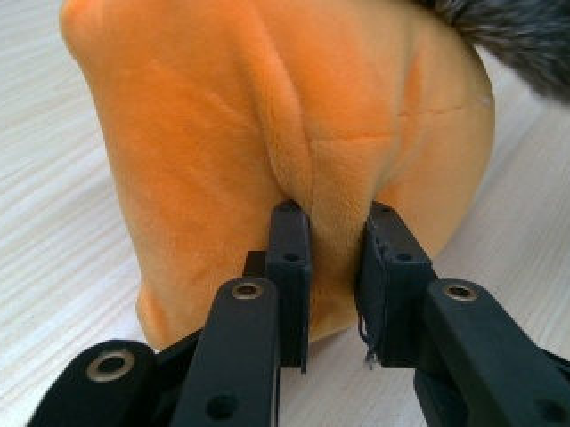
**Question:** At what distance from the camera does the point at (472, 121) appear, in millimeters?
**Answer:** 100 millimeters

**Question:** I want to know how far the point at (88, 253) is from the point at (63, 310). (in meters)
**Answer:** 0.027 meters

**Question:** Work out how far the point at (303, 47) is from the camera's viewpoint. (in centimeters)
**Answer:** 9.2 centimeters

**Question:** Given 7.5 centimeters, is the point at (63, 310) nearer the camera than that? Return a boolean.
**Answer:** false

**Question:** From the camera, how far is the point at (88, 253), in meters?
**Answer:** 0.171 meters

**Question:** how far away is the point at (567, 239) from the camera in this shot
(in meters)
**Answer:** 0.174 meters

